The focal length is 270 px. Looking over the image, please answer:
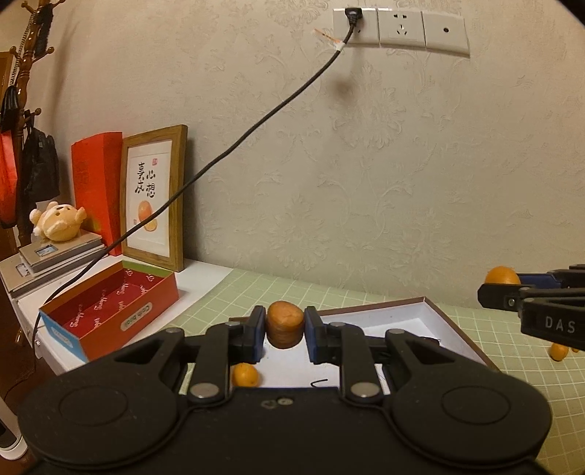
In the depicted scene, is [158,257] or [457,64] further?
[158,257]

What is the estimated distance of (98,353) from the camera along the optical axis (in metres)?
0.310

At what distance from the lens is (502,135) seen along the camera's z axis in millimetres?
351

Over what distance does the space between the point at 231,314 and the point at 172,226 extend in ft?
0.925

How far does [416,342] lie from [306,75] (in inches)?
20.69

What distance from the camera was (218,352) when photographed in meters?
0.081

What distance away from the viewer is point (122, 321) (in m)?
0.362

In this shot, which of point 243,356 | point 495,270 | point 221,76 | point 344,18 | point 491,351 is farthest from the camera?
point 221,76

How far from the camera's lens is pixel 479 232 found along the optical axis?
0.430m

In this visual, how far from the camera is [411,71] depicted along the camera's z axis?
38.1 cm

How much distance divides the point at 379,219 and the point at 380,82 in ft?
0.872

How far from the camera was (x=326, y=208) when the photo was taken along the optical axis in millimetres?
537

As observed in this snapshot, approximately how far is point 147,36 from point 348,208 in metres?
0.770

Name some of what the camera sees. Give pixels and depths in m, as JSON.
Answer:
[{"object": "small orange fruit", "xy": [245, 375], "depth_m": 0.302}]

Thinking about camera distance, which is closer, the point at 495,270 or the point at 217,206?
the point at 495,270

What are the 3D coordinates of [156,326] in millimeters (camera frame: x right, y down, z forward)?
(-228, 137, 423)

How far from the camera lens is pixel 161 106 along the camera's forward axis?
1.974 feet

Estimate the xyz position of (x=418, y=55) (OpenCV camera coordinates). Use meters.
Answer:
(0.242, -0.355, 0.363)
